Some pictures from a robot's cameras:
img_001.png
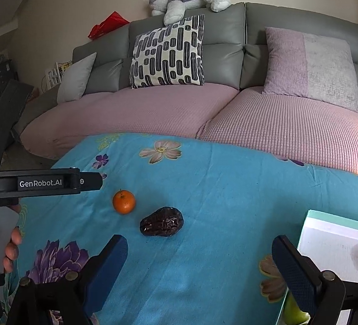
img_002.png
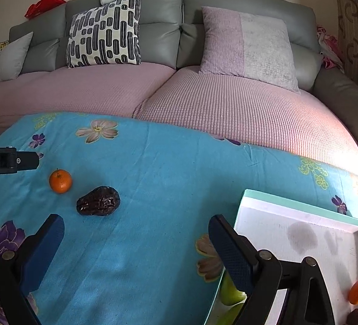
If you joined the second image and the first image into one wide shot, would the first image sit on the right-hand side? no
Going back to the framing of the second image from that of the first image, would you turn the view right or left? right
